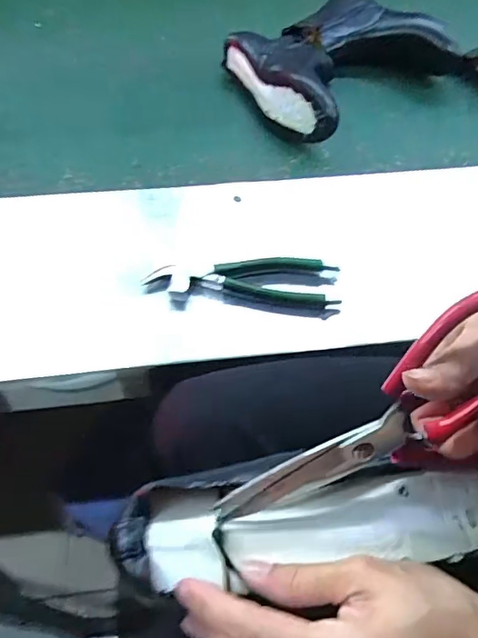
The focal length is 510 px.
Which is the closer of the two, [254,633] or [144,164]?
[254,633]

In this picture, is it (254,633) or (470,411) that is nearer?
(254,633)

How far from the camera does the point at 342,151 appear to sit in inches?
25.89

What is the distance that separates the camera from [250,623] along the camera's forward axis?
22.2 cm

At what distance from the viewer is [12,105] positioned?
739 millimetres

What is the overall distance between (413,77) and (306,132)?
26.2cm

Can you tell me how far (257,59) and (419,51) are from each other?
0.26 m

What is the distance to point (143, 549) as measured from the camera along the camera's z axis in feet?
0.90

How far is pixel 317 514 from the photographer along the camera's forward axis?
0.28m

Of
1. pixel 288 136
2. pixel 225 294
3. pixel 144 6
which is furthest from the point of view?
pixel 144 6

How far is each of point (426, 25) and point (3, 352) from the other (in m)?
0.74

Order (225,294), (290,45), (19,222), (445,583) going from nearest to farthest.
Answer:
(445,583)
(225,294)
(19,222)
(290,45)

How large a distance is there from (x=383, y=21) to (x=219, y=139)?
33.6cm

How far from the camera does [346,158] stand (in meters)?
0.66

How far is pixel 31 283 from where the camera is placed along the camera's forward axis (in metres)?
0.56

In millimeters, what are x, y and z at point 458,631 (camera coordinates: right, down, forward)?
(94, 132, 224)

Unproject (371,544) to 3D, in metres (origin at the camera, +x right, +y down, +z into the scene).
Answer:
(0.069, 0.117, 0.272)

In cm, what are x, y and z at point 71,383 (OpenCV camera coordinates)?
(-15.2, 5.7, 47.5)

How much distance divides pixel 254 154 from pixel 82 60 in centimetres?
36.8

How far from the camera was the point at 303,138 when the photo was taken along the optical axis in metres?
0.64

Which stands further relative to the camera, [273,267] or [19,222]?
[19,222]

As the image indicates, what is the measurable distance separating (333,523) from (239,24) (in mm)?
1258

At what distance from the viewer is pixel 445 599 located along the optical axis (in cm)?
23.4
